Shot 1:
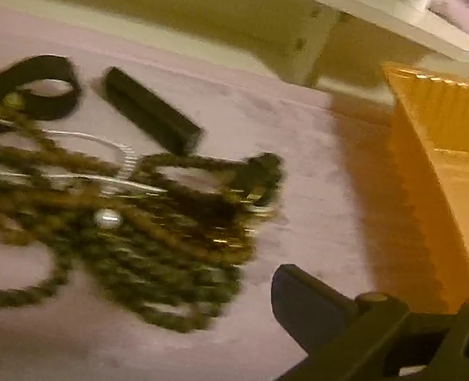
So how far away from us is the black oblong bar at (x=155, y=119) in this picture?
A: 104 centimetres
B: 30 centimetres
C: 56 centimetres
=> B
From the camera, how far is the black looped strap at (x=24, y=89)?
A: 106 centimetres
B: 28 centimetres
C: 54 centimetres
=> B
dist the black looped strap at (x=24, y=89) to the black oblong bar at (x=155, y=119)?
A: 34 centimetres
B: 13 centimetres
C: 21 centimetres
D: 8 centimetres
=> D
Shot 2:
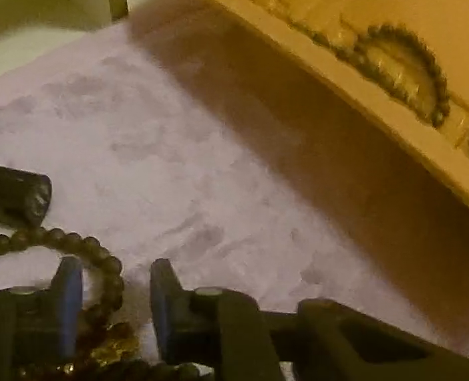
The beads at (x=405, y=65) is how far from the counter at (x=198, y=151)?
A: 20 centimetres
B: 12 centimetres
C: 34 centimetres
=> B
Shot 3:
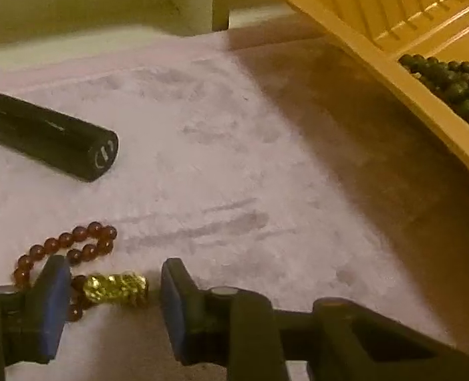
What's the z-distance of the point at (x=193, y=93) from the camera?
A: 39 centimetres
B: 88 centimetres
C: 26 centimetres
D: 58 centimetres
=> C
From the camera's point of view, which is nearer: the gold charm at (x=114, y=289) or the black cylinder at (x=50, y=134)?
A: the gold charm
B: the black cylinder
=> A
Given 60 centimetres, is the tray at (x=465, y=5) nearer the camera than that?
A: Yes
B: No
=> A
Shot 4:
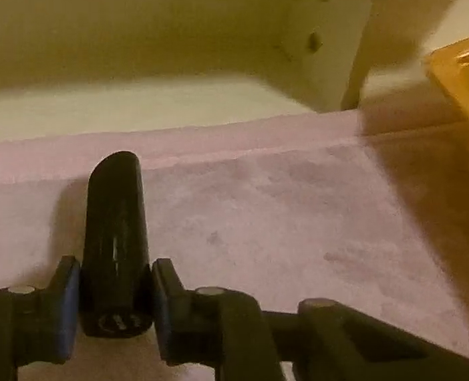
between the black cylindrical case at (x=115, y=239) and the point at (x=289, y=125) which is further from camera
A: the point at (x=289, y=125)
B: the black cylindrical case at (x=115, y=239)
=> A
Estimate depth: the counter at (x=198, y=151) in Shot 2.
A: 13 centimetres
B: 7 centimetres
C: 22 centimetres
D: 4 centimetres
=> C
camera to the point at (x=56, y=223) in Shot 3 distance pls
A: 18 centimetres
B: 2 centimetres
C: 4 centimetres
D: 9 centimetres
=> A
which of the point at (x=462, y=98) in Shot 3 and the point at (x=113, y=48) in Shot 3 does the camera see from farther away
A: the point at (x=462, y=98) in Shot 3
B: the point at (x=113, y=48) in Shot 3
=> B
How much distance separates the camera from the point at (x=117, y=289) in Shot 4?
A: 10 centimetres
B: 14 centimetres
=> B
